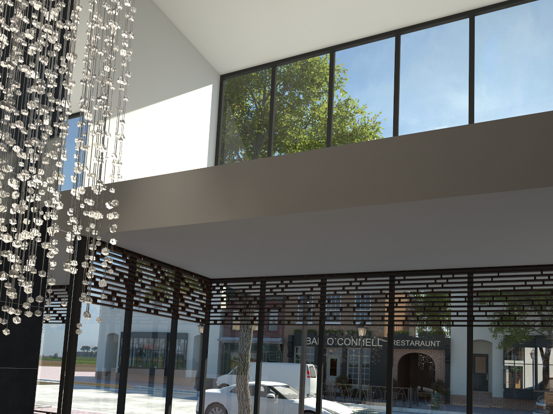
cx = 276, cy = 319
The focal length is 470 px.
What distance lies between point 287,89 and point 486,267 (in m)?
3.70

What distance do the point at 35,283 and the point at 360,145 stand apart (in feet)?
10.0

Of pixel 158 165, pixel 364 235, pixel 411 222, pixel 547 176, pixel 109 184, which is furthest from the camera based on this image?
pixel 158 165

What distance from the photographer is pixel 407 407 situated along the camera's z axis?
535cm

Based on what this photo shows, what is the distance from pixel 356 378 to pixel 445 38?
14.0 feet

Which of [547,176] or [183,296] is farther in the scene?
[183,296]

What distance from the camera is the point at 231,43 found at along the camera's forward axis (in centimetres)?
632

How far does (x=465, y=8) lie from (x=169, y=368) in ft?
18.5

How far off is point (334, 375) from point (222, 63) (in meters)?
4.76

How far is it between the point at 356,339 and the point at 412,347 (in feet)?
2.19

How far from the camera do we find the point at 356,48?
6141 mm

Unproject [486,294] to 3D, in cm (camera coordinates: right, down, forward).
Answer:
(231, -27, 513)

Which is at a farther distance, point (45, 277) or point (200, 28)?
point (200, 28)

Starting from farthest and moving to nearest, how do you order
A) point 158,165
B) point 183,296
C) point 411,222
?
1. point 183,296
2. point 158,165
3. point 411,222

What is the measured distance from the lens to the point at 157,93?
5726 mm

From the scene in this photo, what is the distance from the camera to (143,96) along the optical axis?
549 centimetres

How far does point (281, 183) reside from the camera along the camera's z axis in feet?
12.2

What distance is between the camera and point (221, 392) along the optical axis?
6.41 meters

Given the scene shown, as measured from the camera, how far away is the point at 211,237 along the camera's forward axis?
14.6ft

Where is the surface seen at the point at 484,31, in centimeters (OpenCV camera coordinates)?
(244, -338, 546)

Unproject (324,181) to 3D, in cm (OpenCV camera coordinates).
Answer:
(37, -105, 356)

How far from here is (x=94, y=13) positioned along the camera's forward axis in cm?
312
